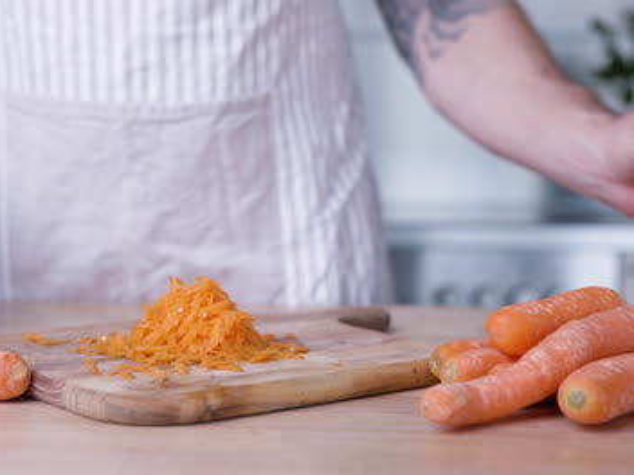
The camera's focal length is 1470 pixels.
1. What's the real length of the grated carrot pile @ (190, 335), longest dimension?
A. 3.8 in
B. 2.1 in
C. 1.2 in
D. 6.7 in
D
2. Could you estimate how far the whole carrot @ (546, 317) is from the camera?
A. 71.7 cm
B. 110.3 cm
B
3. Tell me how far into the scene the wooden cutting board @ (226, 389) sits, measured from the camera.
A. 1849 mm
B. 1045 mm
B
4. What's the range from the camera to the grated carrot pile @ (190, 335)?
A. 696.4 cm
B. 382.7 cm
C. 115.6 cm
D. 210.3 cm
C
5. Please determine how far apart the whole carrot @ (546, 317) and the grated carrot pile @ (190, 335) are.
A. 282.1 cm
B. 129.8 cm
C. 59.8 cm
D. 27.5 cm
D
